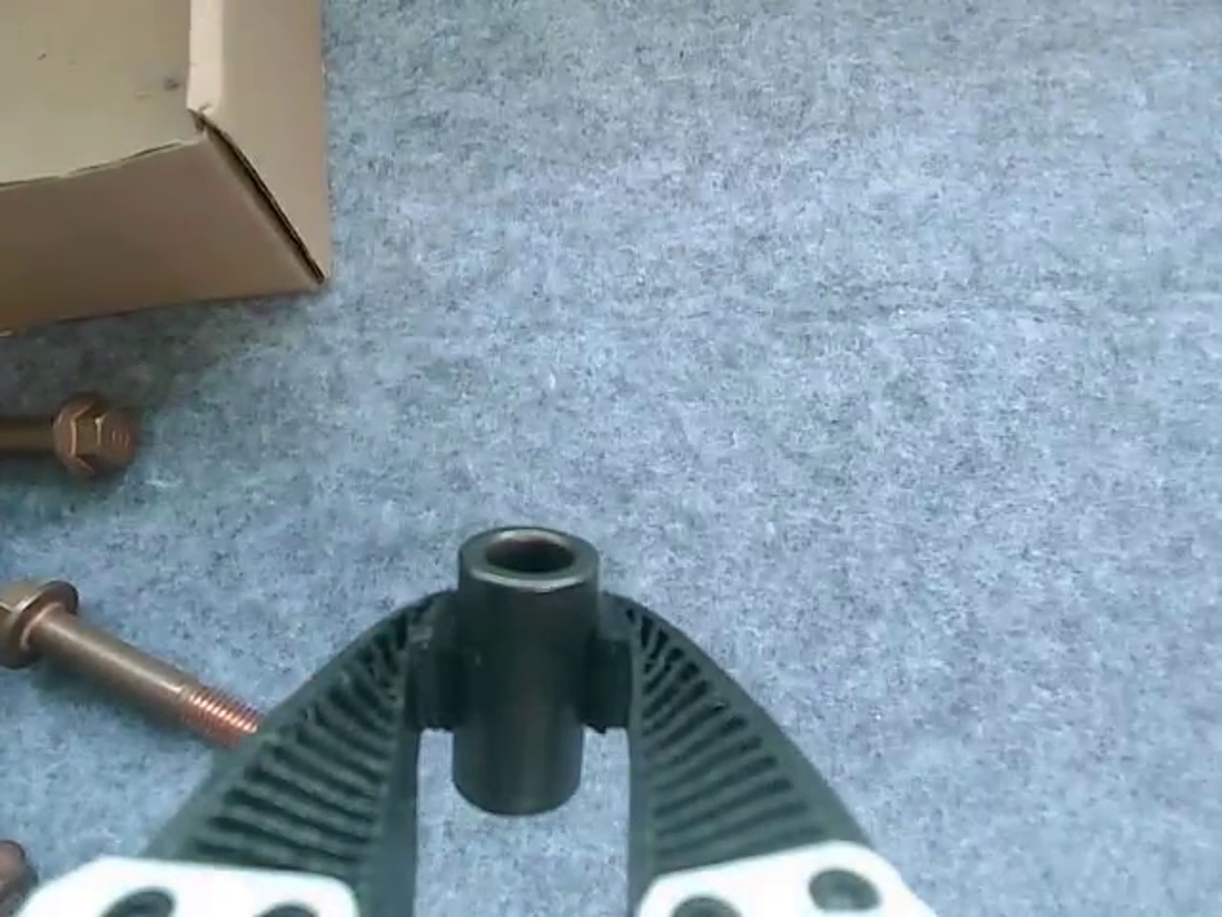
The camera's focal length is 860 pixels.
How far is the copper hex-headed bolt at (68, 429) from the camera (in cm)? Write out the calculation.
Actual span ~ 1.7 cm
Endpoints: (68, 400), (68, 470)
Span in pixels = 470 - 400 = 70 px
Distance = focal length * actual span / span in pixels = 860 * 1.7 / 70 = 20.9 cm
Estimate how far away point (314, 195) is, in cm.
21.4
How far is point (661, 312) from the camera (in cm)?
21.6
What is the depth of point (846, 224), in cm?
22.1
